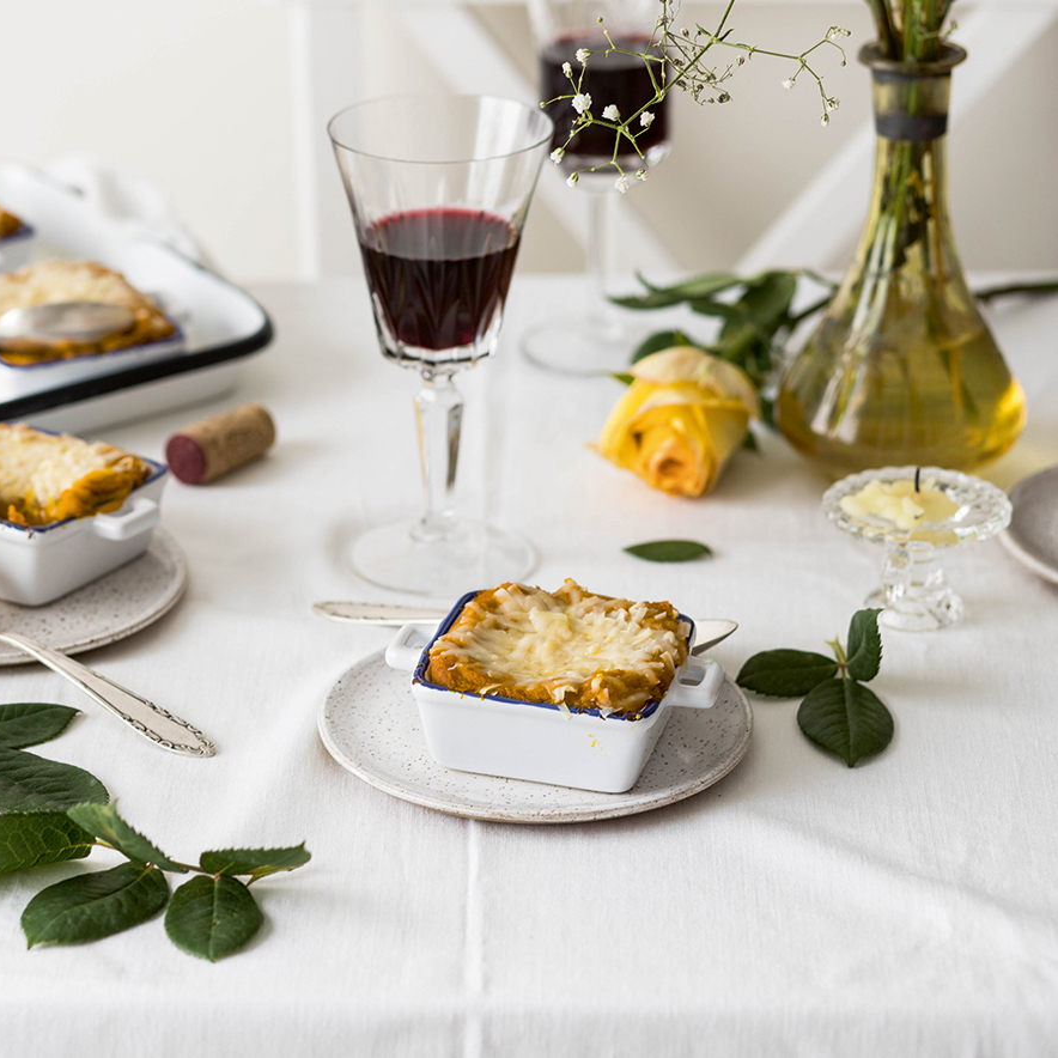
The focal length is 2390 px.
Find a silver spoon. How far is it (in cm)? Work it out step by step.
Pixel: (425, 613)
Endpoints: (314, 609), (733, 632)
Size in pixels = √((733 - 314)² + (632 - 609)²) = 420 px
Real size ≈ 15.8 cm
Distance = focal length × real size / size in pixels = 2390 × 15.8 / 420 = 89.9 cm
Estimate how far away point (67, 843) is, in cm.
76.0
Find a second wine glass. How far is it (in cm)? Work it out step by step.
Pixel: (439, 296)
Endpoints: (439, 96), (439, 590)
Size in pixels = 590 - 96 = 494 px
Real size ≈ 19.1 cm
Distance = focal length × real size / size in pixels = 2390 × 19.1 / 494 = 92.4 cm
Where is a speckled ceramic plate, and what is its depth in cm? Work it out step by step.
Pixel: (415, 778)
Endpoints: (321, 740), (742, 759)
Size in pixels = √((742 - 321)² + (759 - 740)²) = 421 px
Real size ≈ 14.2 cm
Distance = focal length × real size / size in pixels = 2390 × 14.2 / 421 = 80.6 cm
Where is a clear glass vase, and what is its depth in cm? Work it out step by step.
Pixel: (905, 311)
Endpoints: (895, 463), (913, 64)
Size in pixels = √((913 - 895)² + (463 - 64)²) = 399 px
Real size ≈ 16.4 cm
Distance = focal length × real size / size in pixels = 2390 × 16.4 / 399 = 98.2 cm
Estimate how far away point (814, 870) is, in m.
0.758
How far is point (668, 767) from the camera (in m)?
0.793
